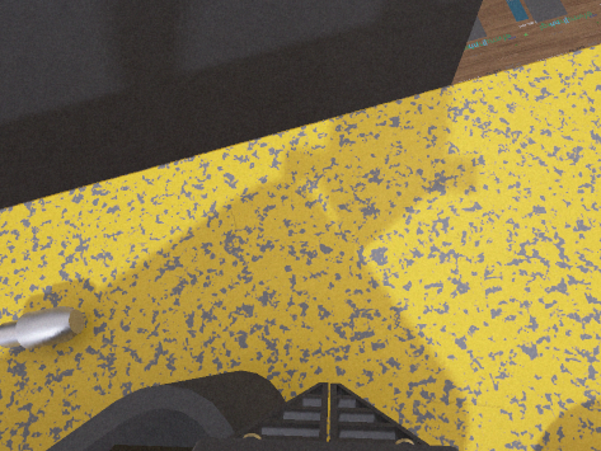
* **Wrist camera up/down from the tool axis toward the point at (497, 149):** Up
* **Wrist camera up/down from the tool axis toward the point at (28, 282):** Up
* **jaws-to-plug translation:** Left by 140 mm, up by 6 mm, forward by 49 mm
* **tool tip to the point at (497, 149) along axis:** 89 mm
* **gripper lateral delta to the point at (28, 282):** Left by 166 mm
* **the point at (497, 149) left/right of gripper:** Right
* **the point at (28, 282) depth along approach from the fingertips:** 76 mm
